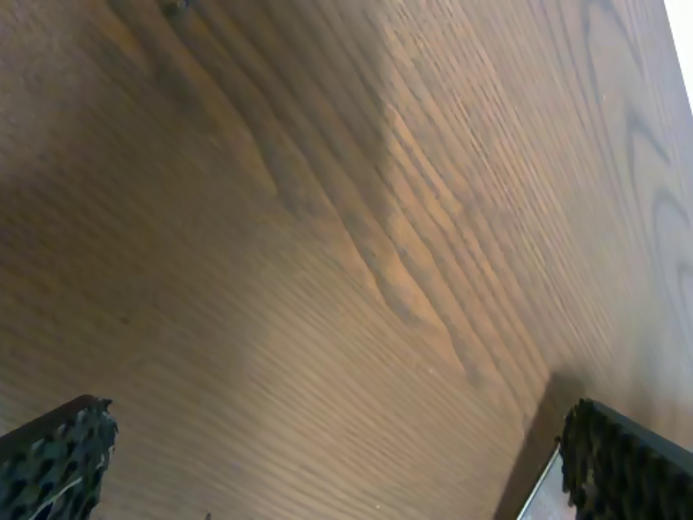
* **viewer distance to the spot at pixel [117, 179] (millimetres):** 150
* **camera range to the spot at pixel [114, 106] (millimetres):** 147
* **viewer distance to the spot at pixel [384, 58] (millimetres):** 211
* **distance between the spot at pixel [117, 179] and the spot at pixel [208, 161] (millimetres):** 31
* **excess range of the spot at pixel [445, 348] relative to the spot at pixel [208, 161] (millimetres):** 94
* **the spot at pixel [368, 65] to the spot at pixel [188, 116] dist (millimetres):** 86
